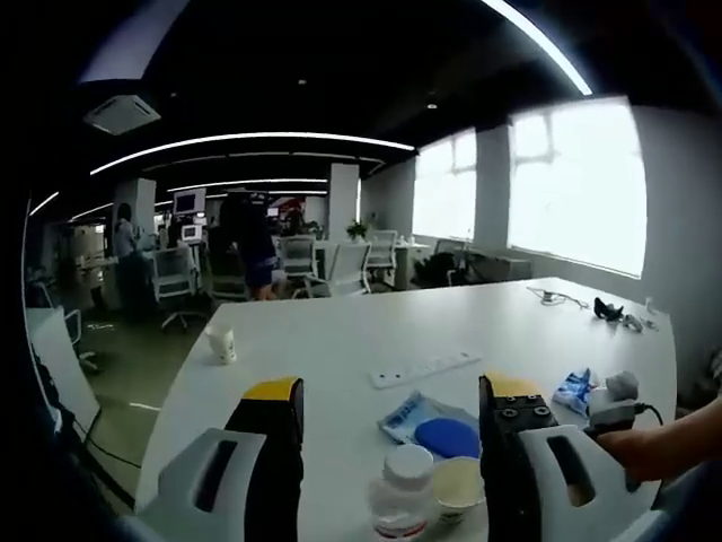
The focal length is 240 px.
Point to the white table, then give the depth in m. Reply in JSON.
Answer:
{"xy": [339, 328], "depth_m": 0.706}

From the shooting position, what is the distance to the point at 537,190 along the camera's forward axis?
217.7 centimetres

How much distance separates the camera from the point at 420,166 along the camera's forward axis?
438.6cm

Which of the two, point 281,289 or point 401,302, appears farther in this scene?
point 281,289

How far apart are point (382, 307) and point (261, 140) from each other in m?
4.692

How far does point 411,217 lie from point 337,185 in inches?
79.72

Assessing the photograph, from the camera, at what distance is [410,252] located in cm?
328.0

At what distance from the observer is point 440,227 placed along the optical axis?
3.964 m

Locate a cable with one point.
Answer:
[547,296]

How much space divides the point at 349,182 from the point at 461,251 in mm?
3693

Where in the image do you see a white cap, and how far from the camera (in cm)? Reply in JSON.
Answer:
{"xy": [408, 461], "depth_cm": 11.7}

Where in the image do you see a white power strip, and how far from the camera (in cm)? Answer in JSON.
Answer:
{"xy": [423, 368], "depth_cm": 51.4}

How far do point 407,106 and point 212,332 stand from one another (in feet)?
12.316

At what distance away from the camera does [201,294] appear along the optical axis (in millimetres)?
2278

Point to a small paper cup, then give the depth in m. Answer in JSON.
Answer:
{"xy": [222, 344], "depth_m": 0.435}

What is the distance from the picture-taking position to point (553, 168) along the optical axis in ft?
6.302

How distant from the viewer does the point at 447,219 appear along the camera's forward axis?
3785mm

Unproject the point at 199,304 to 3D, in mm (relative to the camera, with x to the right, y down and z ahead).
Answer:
(-2174, 309, 2194)

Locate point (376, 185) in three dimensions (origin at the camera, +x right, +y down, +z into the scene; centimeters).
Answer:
(-18.3, -246.5, 606.2)

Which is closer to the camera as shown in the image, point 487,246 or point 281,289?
point 281,289

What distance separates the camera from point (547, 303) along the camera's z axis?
994 mm

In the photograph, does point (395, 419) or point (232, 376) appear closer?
point (395, 419)

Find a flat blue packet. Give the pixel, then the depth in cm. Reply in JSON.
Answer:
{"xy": [434, 425], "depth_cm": 32.4}
